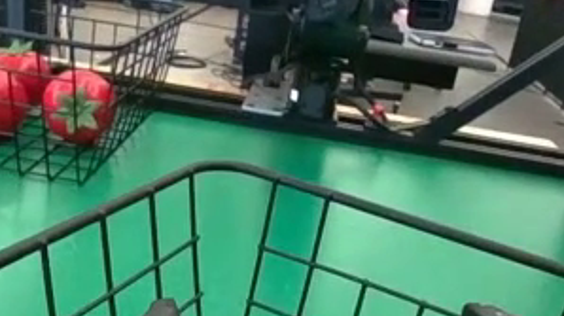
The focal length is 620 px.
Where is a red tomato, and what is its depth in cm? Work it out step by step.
Position in the image: (78, 101)
Opposite edges: (79, 70), (79, 144)
Apparent span = 144 - 70 = 74 px
Real span ≈ 7.0 cm
Distance from the camera = focal length * real span / apparent span = 620 * 7.0 / 74 = 58.6 cm
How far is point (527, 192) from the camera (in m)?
0.693
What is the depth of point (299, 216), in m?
0.548
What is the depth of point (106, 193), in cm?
53.1
